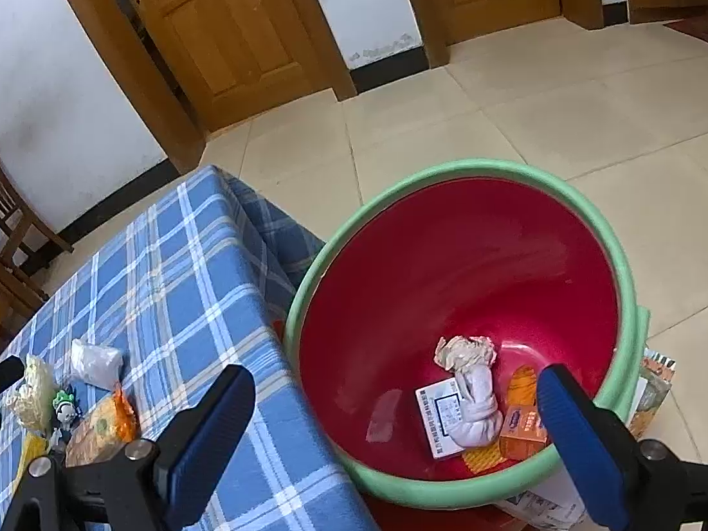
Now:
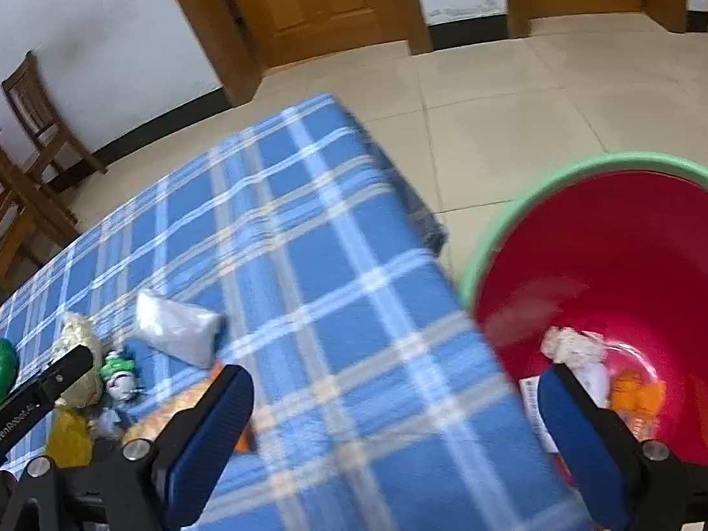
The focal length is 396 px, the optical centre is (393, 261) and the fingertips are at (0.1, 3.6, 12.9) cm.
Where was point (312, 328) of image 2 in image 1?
[175, 353]
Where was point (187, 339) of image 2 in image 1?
[99, 370]
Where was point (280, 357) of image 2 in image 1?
[156, 377]
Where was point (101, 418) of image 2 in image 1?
[52, 436]
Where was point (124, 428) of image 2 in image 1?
[65, 441]
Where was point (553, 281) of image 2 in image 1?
[429, 295]
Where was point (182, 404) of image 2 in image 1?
[95, 418]
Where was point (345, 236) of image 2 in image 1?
[201, 283]
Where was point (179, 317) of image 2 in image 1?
[95, 355]
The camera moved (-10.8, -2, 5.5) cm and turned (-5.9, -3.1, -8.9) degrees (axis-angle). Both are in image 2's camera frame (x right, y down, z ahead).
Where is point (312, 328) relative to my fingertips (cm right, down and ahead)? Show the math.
In image 1: (175, 353)
Lens distortion: too large to triangulate
Estimated depth ≈ 21.0 cm
Right of the camera = (x - centre x) · depth / focal length = (312 - 393) · 21.0 / 396 = -4.3 cm
Down from the camera = (y - centre y) · depth / focal length = (328 - 261) · 21.0 / 396 = 3.6 cm
From the fingertips = (right, down, depth) - fingertips = (-4.3, 3.6, 21.0) - (0.1, 3.6, 12.9) = (-4.4, 0.0, 8.1) cm
Would closing now pinch that exact spot? no
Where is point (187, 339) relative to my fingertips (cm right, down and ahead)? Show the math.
In image 1: (99, 370)
Lens distortion: too large to triangulate
Estimated depth ≈ 20.2 cm
Right of the camera ≈ -11.8 cm
Down from the camera ≈ 4.5 cm
From the fingertips = (right, down, depth) - fingertips = (-11.8, 4.5, 20.2) - (0.1, 3.6, 12.9) = (-11.9, 0.9, 7.3) cm
Would closing now pinch that exact spot? no
